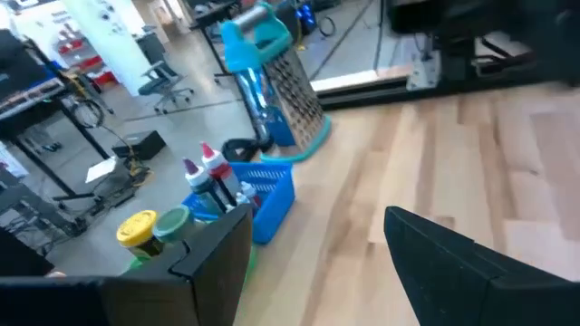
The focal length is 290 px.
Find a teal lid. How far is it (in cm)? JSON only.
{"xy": [169, 222], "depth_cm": 31.4}
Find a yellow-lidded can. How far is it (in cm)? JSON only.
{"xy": [136, 238], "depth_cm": 31.8}
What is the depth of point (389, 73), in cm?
63.8
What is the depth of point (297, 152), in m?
0.525
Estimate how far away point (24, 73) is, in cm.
251.0
